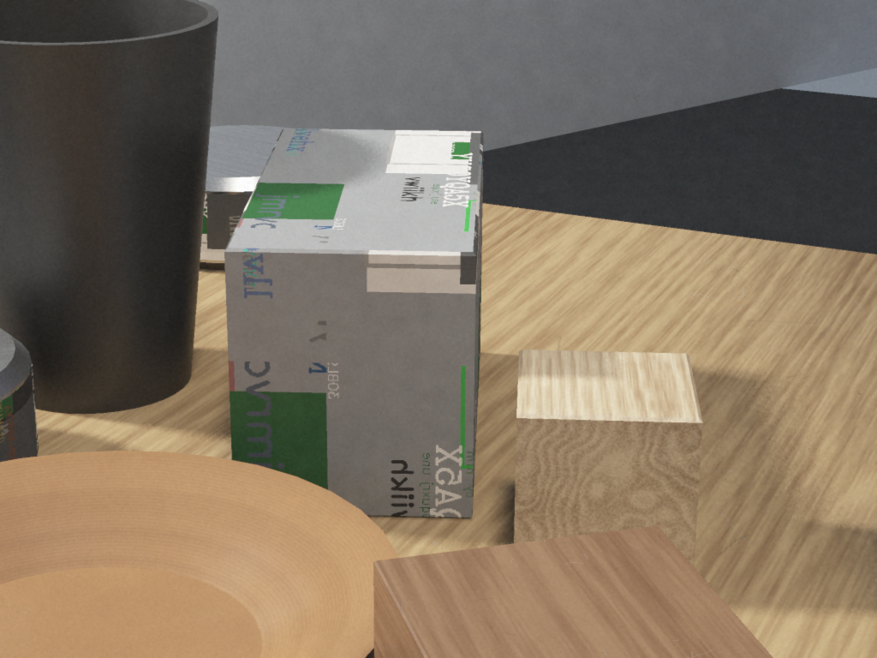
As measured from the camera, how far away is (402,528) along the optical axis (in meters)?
0.48

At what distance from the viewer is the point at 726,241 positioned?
2.344 ft

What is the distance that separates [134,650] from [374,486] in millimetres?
92

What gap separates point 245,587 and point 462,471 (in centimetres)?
7.1

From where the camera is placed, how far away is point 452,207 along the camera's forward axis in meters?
0.50

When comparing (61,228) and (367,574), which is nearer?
(367,574)

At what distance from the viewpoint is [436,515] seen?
0.49m

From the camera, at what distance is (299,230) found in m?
0.48

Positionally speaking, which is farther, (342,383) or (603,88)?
(603,88)

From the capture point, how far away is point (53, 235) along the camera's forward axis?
525 millimetres

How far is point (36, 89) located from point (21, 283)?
61 millimetres

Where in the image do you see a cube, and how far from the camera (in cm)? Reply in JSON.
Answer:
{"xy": [606, 445], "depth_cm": 44.2}

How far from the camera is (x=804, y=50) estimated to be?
509.6 centimetres

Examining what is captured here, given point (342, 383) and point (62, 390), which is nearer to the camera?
point (342, 383)

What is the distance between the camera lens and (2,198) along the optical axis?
525 millimetres

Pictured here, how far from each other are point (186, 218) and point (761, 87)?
4.62 m

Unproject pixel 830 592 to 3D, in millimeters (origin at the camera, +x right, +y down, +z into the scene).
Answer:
(95, 64, 451)

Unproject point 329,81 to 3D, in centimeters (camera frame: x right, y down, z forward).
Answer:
(-24.0, -54.4, 407.6)
